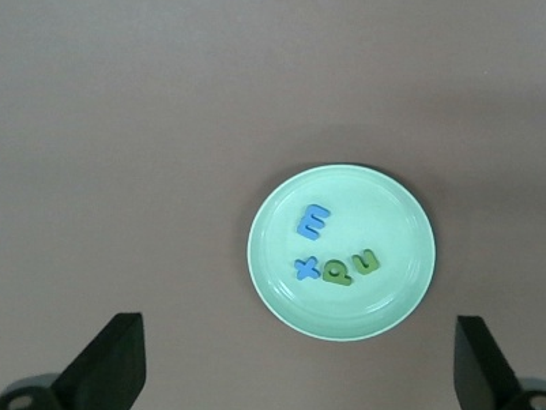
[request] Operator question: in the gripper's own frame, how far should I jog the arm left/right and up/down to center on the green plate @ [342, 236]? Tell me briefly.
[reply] It's 0.8in to the right and 2.9in down.
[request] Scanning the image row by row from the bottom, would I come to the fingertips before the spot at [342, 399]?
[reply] No.
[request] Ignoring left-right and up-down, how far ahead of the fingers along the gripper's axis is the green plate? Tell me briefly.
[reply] The green plate is 16.2in ahead.
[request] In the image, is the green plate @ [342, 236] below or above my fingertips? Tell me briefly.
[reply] The green plate @ [342, 236] appears above the fingertips in the image.
